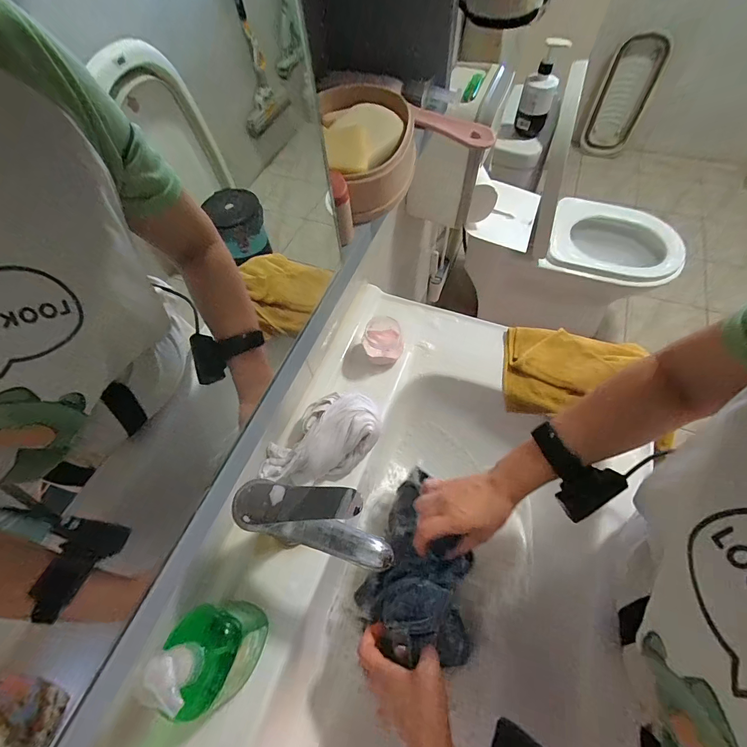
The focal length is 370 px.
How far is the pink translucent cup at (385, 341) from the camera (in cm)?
57.7
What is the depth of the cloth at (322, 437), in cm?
48.9
